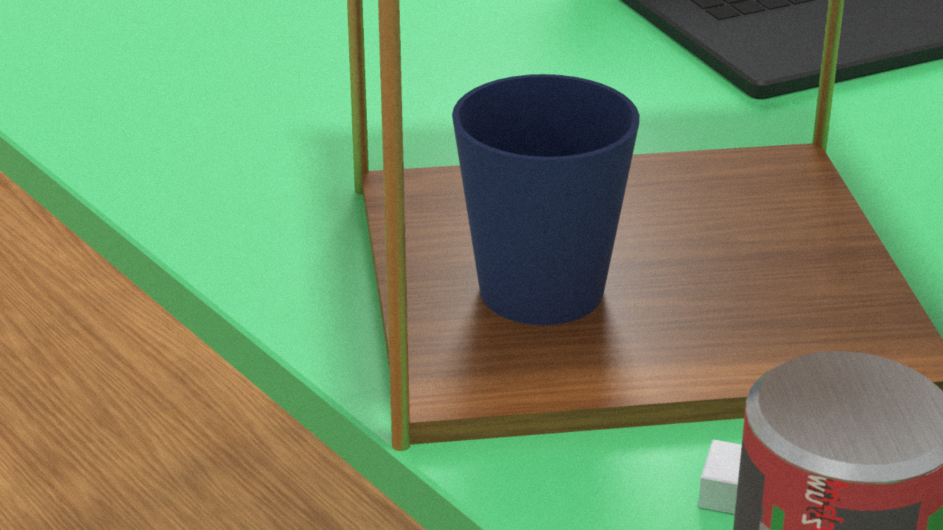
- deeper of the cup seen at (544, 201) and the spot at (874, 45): the spot at (874, 45)
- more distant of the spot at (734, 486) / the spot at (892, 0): the spot at (892, 0)
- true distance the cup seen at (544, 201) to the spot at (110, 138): 33.6 centimetres
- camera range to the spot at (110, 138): 101.7 centimetres
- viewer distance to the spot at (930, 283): 88.5 centimetres
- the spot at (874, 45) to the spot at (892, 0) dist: 7.3 centimetres
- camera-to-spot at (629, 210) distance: 92.2 centimetres
